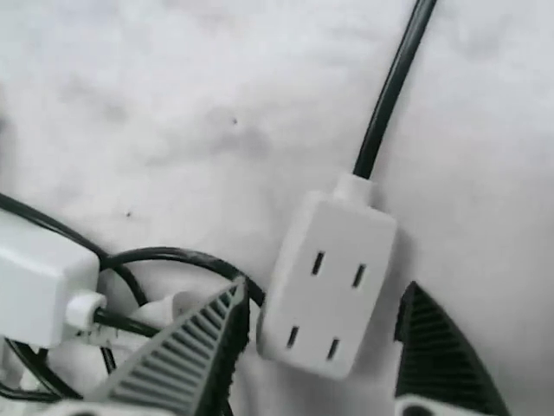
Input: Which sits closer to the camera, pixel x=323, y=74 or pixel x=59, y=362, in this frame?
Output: Pixel x=323, y=74
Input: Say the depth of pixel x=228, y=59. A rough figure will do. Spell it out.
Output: Eleven centimetres
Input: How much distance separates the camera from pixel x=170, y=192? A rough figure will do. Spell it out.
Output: Twelve centimetres
